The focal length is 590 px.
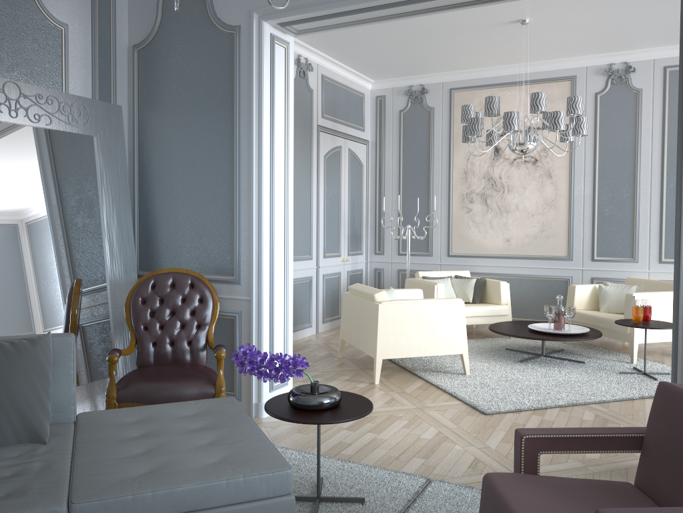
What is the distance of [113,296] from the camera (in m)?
3.39

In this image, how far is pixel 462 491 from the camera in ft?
7.78

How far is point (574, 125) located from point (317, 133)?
94.7 inches

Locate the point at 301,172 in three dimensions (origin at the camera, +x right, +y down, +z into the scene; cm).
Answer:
(-38, -70, 558)

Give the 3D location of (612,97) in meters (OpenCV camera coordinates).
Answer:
(2.63, -1.44, 5.74)

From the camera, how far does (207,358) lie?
3460mm

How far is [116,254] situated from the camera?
136 inches

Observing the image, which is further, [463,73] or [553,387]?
[463,73]

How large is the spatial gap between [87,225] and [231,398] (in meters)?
1.51

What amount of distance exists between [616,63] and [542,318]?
2.61 m

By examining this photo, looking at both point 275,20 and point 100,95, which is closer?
point 275,20

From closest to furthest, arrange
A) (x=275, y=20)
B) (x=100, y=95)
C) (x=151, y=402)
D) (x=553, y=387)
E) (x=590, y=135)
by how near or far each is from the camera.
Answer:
(x=151, y=402)
(x=275, y=20)
(x=100, y=95)
(x=553, y=387)
(x=590, y=135)

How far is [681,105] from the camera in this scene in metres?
2.41

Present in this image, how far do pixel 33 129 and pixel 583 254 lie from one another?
195 inches

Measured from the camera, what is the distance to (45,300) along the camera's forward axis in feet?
9.94

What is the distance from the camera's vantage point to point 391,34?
5.16 meters

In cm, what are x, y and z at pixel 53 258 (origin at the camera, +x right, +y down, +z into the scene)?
(-151, 7, 309)

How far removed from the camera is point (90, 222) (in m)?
3.32

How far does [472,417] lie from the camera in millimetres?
3341

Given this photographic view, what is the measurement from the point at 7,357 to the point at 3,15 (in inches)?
76.1

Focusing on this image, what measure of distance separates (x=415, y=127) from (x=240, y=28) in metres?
3.66

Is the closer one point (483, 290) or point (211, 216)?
point (211, 216)

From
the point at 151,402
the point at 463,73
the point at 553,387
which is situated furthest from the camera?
the point at 463,73
